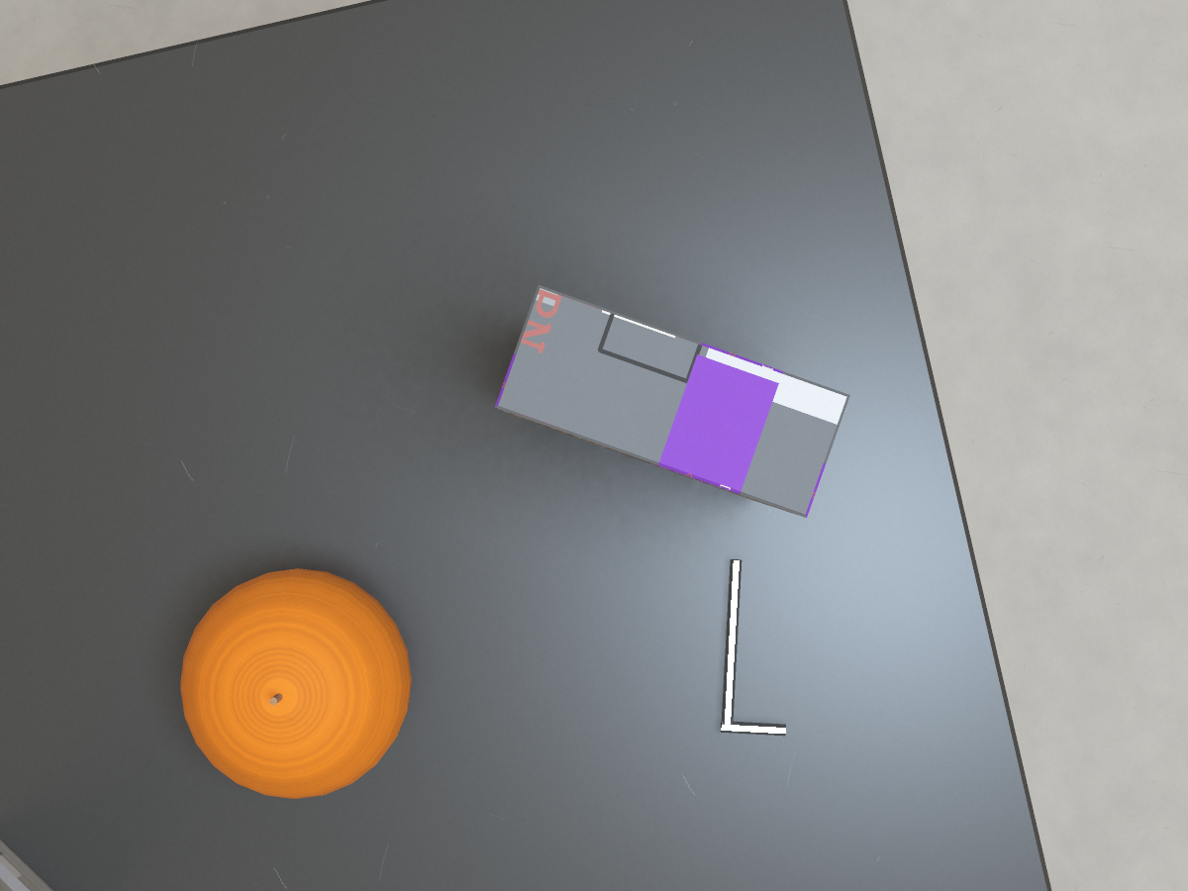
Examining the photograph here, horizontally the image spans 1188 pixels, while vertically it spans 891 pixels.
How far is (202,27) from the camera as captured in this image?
138.3 centimetres

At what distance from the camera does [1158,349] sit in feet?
4.537

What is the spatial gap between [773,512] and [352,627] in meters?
0.162

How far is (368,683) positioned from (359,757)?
27 millimetres

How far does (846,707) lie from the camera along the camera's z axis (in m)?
0.672

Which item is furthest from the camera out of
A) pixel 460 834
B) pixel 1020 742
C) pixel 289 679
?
pixel 1020 742

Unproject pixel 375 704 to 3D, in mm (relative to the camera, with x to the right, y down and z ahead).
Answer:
(-73, 86, 612)

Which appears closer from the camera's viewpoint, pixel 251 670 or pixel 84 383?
pixel 251 670

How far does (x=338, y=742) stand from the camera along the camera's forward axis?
60.6 cm

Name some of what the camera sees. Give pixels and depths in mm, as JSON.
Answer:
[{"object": "box", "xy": [671, 401], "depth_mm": 506}]

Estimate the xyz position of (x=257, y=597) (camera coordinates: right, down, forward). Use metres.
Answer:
(-0.113, 0.051, 0.614)

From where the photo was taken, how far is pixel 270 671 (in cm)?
60.0

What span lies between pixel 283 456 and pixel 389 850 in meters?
0.150

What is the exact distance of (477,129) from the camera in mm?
673

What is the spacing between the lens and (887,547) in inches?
26.48

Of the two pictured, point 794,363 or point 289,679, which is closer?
point 289,679

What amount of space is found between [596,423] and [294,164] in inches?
8.75

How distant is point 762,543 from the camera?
67.2 cm
